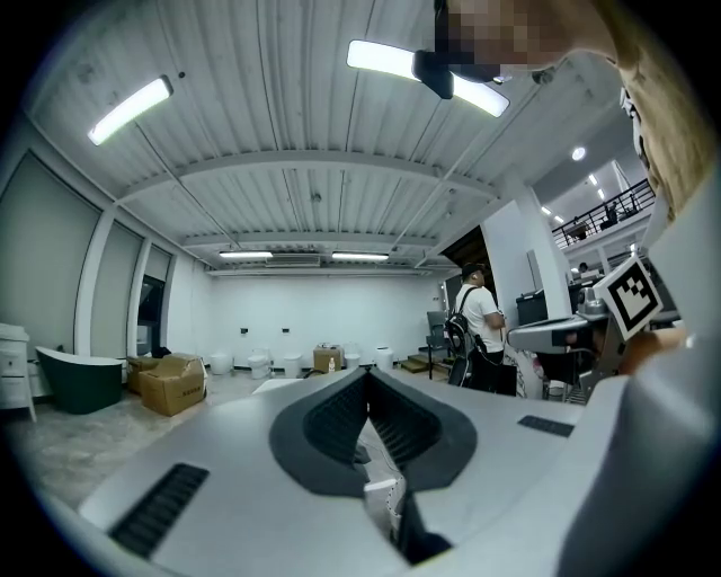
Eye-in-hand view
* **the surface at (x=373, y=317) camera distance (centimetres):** 445
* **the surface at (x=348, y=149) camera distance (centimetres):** 148
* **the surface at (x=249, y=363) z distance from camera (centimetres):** 304
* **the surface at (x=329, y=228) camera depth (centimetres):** 299
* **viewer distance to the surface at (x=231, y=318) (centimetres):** 375
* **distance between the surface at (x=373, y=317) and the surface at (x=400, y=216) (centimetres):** 266
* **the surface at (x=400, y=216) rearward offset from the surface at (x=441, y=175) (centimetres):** 107
